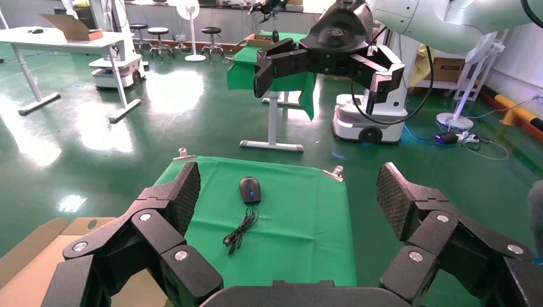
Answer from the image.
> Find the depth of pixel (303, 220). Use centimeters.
74.8 cm
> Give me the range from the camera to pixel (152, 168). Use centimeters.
207.6 cm
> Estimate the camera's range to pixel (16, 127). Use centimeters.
246.6 cm
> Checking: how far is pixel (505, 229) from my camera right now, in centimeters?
166.8 cm
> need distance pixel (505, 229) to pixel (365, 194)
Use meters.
0.830 m
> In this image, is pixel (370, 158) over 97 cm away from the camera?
yes
